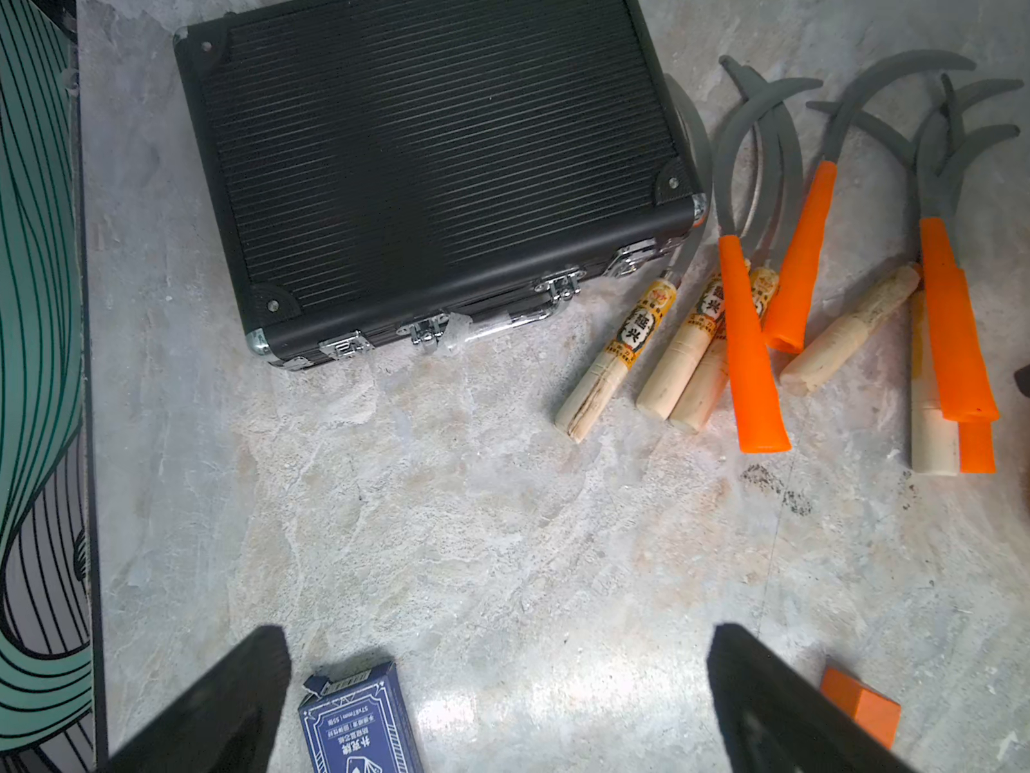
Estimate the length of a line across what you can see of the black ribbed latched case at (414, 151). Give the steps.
Physical size: about 28.9 cm
Edge pixels: (214, 204), (663, 86)
Apparent size = sqrt((663 - 214)^2 + (204 - 86)^2) = 464 px
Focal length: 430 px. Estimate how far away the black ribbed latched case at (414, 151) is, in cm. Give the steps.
Depth = focal length * physical size / apparent size = 430 * 28.9 / 464 = 26.8 cm
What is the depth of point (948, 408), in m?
0.289
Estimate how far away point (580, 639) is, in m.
0.305
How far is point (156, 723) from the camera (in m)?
0.067
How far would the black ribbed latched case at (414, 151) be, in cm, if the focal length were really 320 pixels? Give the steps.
Depth = focal length * physical size / apparent size = 320 * 28.9 / 464 = 19.9 cm
